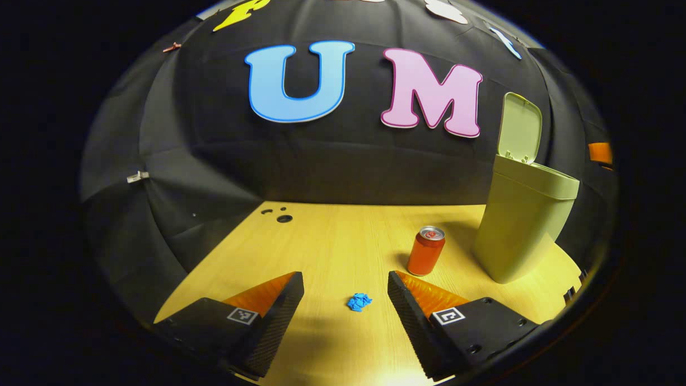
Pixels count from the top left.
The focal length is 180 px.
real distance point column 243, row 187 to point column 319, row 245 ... 0.400 m
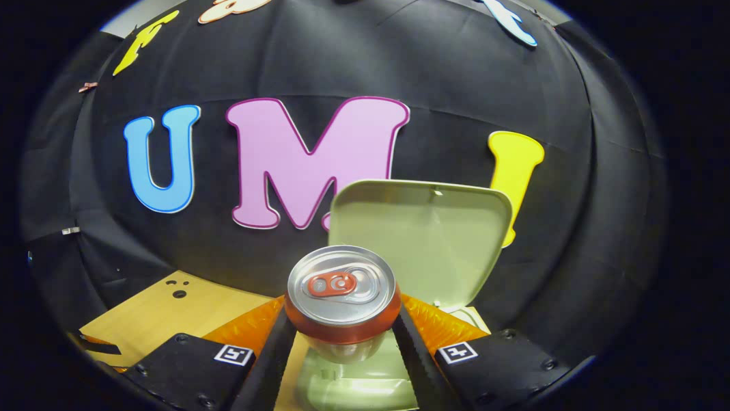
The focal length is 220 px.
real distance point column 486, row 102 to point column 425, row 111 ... 0.139 m
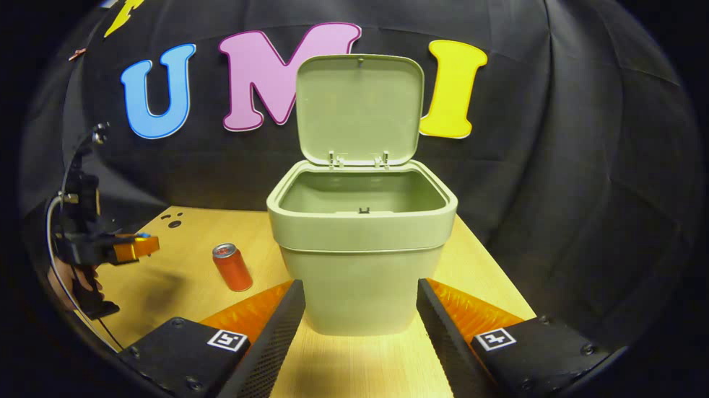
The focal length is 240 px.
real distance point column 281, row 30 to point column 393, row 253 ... 0.564 m
